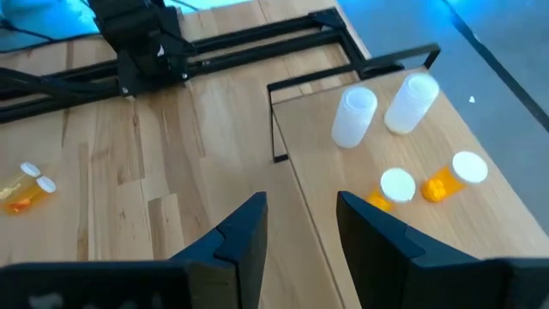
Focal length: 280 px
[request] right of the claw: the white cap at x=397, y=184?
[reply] Yes
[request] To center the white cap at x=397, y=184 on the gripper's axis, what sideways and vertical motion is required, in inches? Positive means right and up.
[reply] (3.1, -1.6)
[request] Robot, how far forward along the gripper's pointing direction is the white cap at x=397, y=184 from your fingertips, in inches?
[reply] 3.7
